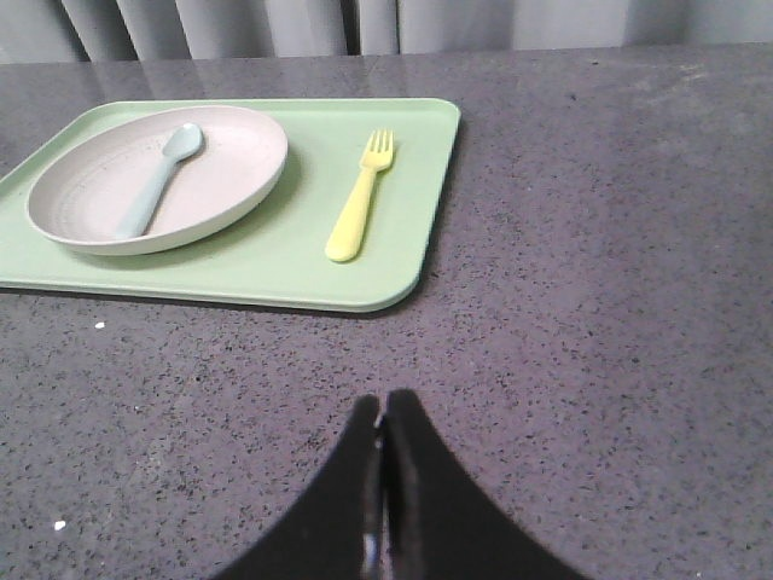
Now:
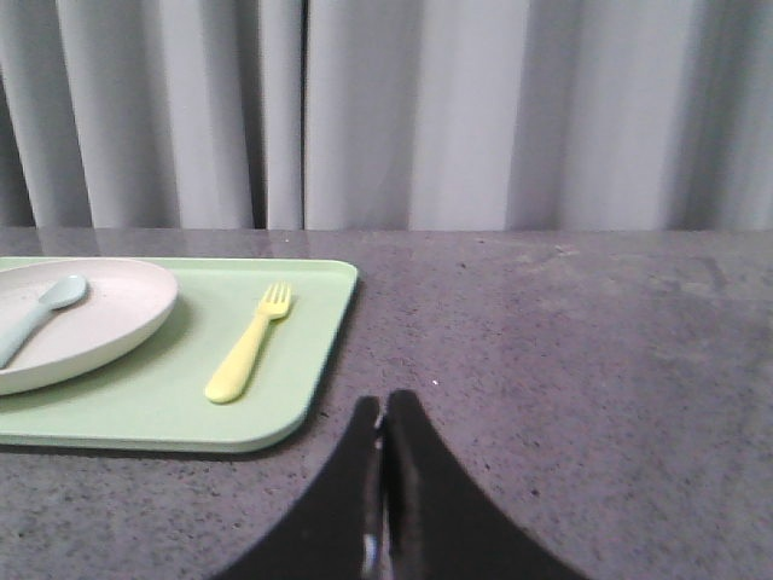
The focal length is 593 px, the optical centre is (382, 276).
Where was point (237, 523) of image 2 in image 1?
[368, 377]
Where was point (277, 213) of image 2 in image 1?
[370, 35]
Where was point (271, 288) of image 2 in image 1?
[373, 134]
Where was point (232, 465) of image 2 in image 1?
[358, 323]
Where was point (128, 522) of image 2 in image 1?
[280, 371]
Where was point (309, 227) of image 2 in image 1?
[405, 51]
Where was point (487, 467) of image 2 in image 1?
[590, 333]
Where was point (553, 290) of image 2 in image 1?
[673, 128]
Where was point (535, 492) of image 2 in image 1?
[635, 360]
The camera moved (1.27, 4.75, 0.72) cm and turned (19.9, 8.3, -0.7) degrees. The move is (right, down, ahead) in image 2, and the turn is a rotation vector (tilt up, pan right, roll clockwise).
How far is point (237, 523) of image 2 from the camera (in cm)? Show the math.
In image 1: (368, 377)
Lens distortion: small
With the camera's turn undone = (368, 377) rotated by (-19.9, -8.3, 0.7) degrees = (270, 616)
Disparity in y = 616 − 523 = 93 px
Pixels from centre = 616 − 276 = 340 px
Depth = (focal length × move down − pixels from centre × move ahead) / disparity = (593 × 4.75 − 340 × 0.72) / 93 = (2816.75 − 244.8) / 93 = 2571.95 / 93 = 27.7 cm
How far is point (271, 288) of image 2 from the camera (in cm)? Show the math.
In image 1: (373, 134)
Lens distortion: small
With the camera's turn undone = (373, 134) rotated by (-19.9, -8.3, 0.7) degrees = (287, 342)
Disparity in y = 342 − 288 = 54 px
Pixels from centre = 342 − 276 = 66 px
Depth = (focal length × move down − pixels from centre × move ahead) / disparity = (593 × 4.75 − 66 × 0.72) / 54 = (2816.75 − 47.52) / 54 = 2769.23 / 54 = 51.3 cm
